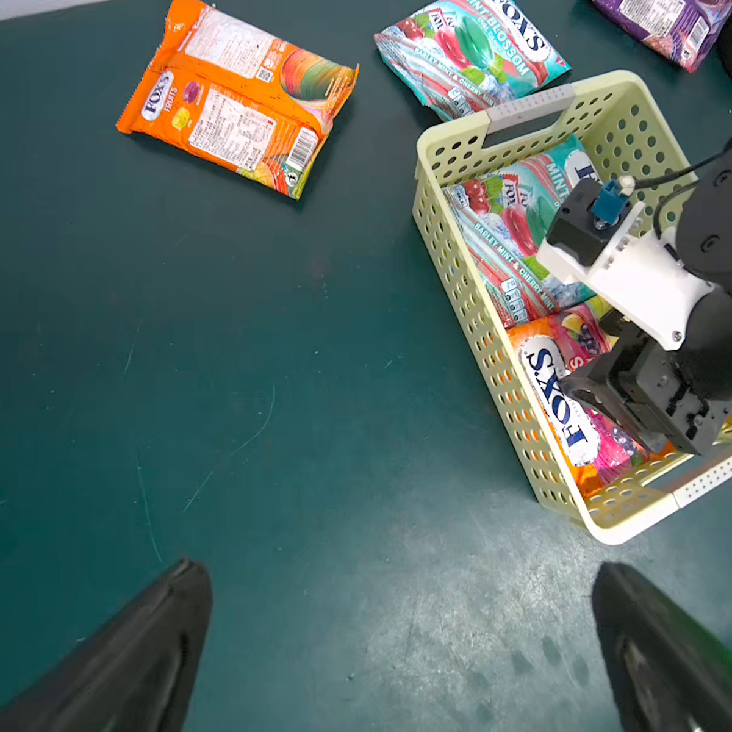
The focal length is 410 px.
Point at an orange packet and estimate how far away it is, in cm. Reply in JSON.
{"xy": [240, 97], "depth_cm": 34.6}
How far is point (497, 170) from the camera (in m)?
0.345
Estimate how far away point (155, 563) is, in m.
0.286
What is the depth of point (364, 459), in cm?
32.1
